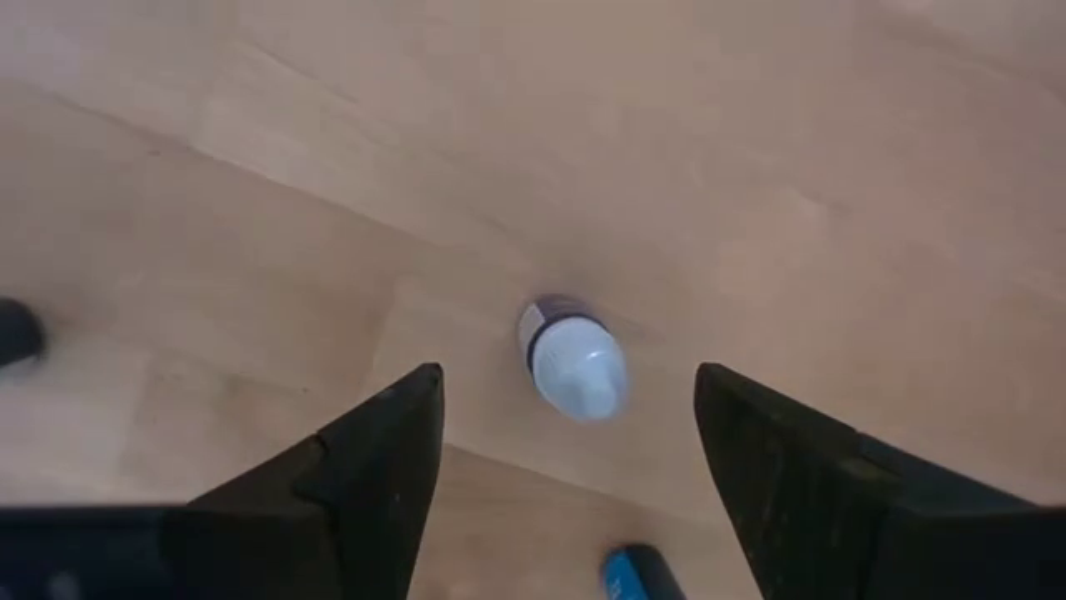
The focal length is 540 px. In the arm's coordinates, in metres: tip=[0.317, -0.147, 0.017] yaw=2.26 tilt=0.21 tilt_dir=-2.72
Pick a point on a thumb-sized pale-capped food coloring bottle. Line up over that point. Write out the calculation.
Thumb-sized pale-capped food coloring bottle: at (568, 360)
Where the gripper would land: (585, 392)
Offset right in the picture ≈ -0.004 m
Offset up in the picture ≈ 0.009 m
Picture right, in the arm's axes = (cos(yaw), sin(yaw)) = (cos(2.26), sin(2.26)) = (-0.636, 0.772)
Picture up, in the arm's axes = (-sin(yaw), cos(yaw)) = (-0.772, -0.636)
Move = offset right × picture right + offset up × picture up = -0.004 × (-0.636, 0.772) + 0.009 × (-0.772, -0.636) = (-0.004, -0.009) m
New position = tip + move = (0.317, -0.147) + (-0.004, -0.009) = (0.313, -0.156) m
Length of the move = √((-0.004)² + (-0.009)²) = 0.010 m
Already lined up (within 0.02 m)? 0.010 < 0.02, so yes
